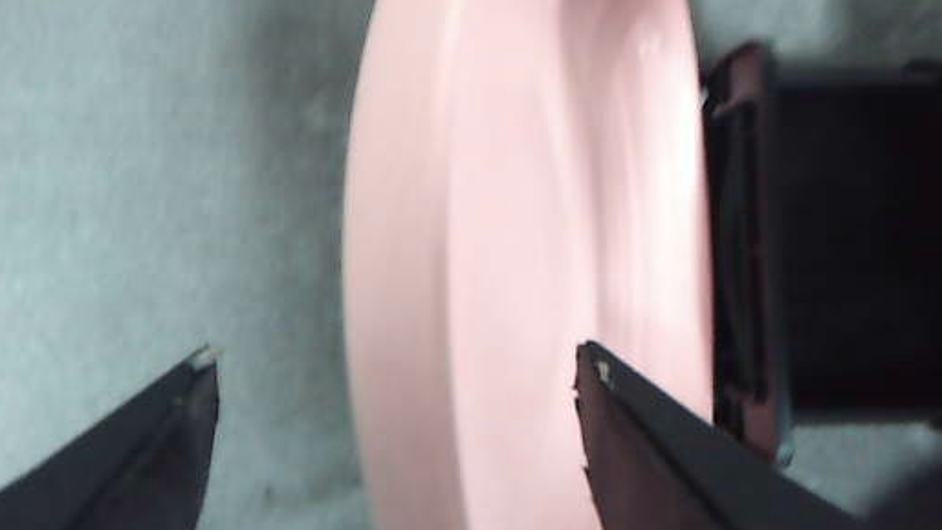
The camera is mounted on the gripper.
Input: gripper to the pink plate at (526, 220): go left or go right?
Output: From what I can see, right.
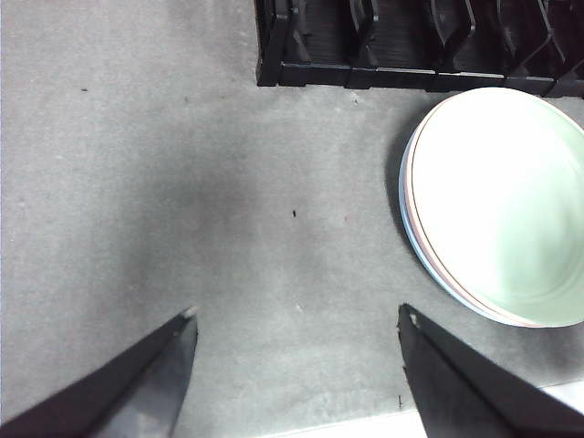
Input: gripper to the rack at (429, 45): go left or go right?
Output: From what I can see, right.
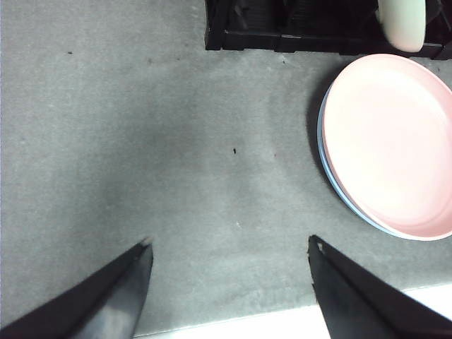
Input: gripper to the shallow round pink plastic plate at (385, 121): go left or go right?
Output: From what I can see, right.
